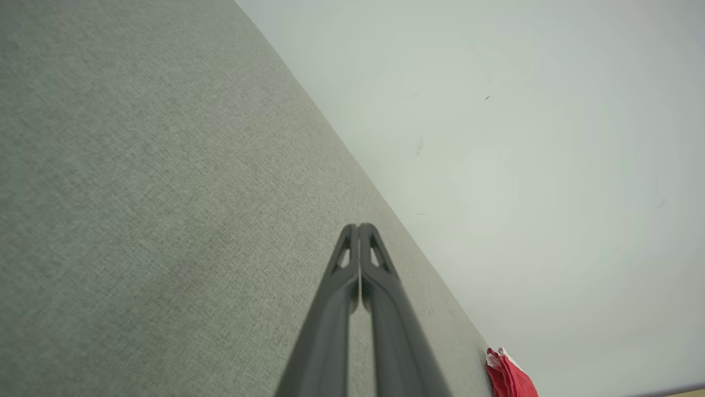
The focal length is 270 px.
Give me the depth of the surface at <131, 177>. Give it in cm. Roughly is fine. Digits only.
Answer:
13
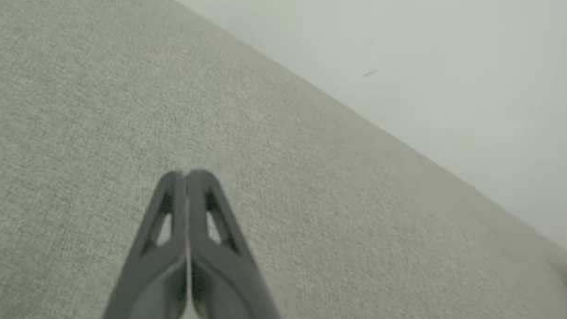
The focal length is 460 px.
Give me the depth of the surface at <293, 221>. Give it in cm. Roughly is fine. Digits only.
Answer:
27
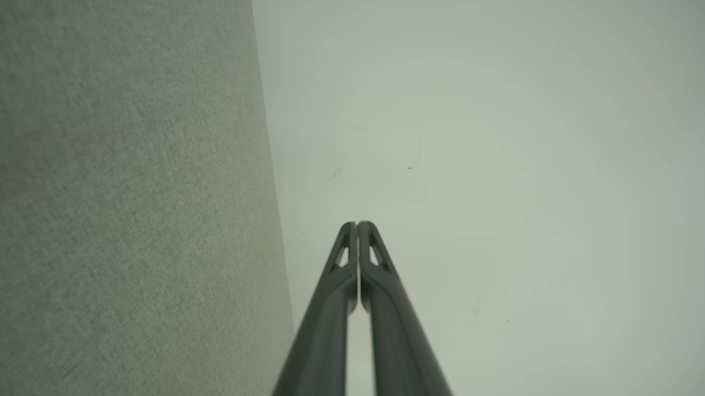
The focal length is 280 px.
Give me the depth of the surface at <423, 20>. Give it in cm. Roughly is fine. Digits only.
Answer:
45
